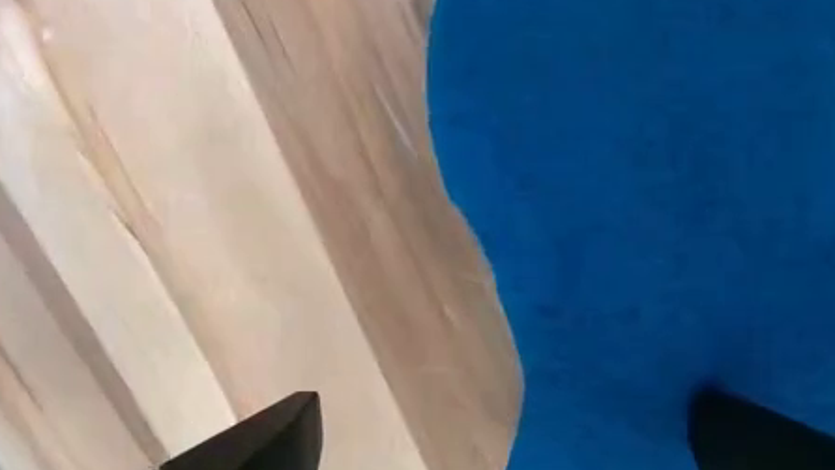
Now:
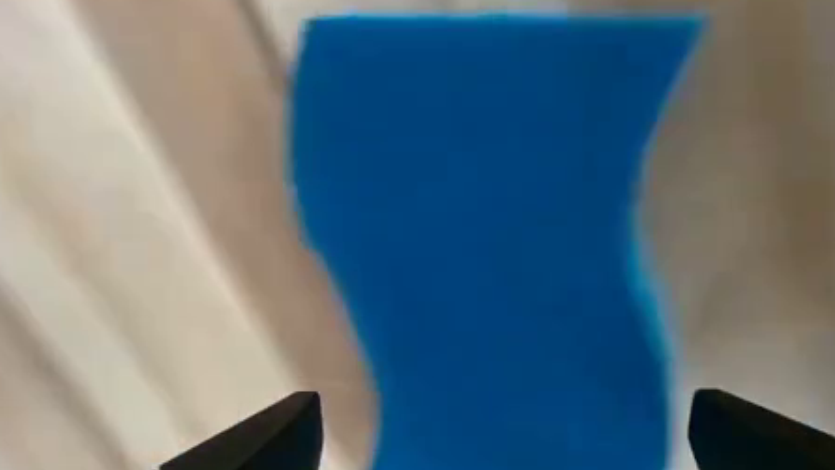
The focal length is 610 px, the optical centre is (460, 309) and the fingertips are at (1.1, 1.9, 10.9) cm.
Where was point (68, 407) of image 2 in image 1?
[104, 390]
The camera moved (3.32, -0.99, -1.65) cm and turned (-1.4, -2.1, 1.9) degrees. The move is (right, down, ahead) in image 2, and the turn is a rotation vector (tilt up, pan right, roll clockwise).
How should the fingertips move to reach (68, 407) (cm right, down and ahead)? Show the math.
In image 1: (104, 390)
Lens distortion: small
Without the rotation = (104, 390) rotated by (1.4, 2.1, -1.9) degrees = (137, 385)
Shift in x = 137 − 68 = 69 px
Pixels from centre = 137 − 460 = -323 px
Depth = (focal length × move right − pixels from centre × move ahead) / shift = (610 × 3.32 − (-323) × (-1.65)) / 69 = (2025.2 − 532.95) / 69 = 1492.25 / 69 = 21.6 cm
Right of the camera ≈ -14.0 cm
Down from the camera ≈ 3.5 cm
From the fingertips = (right, down, depth) − fingertips = (-14.0, 3.5, 21.6) − (1.1, 1.9, 10.9) = (-15.1, 1.6, 10.7) cm
Is that point where the fingertips would close? no
